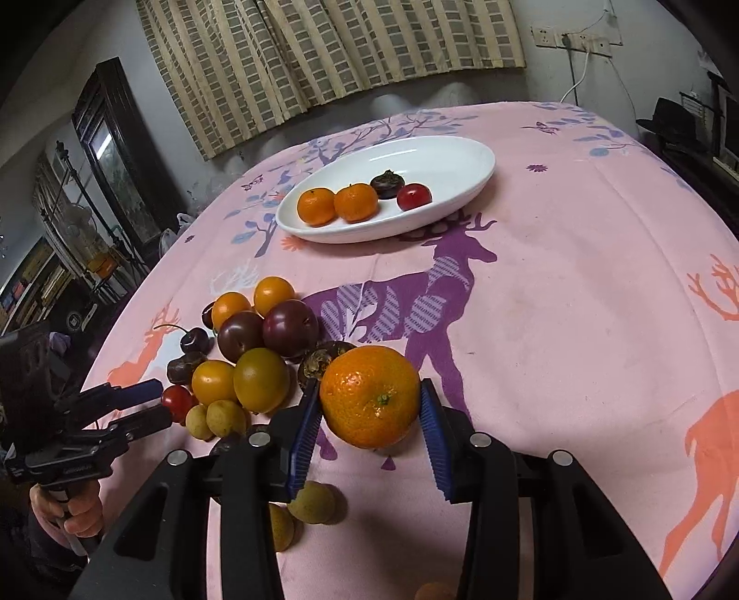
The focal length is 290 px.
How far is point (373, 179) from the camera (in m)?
0.29
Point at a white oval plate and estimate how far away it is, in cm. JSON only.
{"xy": [462, 152], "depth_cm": 29.9}
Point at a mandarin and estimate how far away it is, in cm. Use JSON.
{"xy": [370, 402], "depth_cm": 10.1}
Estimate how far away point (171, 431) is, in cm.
18.1
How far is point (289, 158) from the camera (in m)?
0.59
